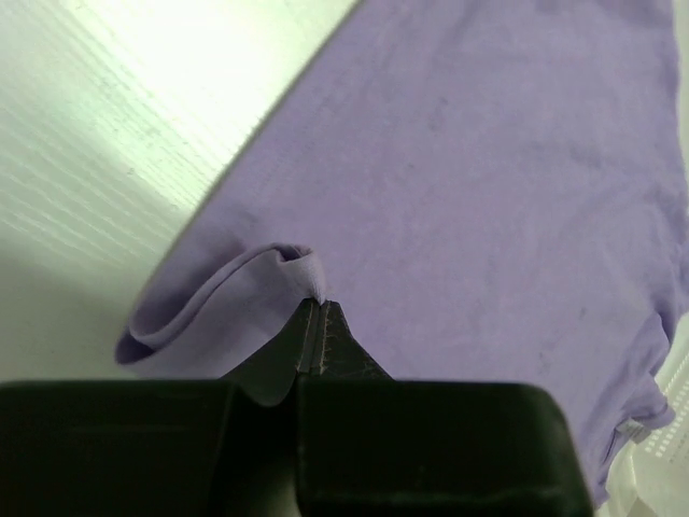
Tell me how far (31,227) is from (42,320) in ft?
0.100

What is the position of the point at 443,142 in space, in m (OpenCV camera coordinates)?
(0.054, -0.061, 0.215)

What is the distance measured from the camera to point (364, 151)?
0.619 ft

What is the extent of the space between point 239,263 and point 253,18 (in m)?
0.088

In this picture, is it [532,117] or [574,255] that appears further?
[574,255]

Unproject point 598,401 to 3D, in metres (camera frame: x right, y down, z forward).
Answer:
(0.294, 0.156, 0.469)

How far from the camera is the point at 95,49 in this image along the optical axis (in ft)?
0.398

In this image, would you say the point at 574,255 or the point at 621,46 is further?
the point at 574,255

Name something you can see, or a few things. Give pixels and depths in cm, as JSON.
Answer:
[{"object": "cloth", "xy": [226, 302], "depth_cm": 16.7}]

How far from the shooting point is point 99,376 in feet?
0.491

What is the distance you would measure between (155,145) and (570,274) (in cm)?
32.4

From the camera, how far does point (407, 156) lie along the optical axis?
0.204 meters

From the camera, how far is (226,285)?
0.540ft

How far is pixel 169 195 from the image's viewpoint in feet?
0.477

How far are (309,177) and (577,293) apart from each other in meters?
0.290

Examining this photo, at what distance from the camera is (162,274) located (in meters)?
0.151

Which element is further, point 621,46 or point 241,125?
point 621,46

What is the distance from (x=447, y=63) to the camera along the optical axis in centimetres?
20.1
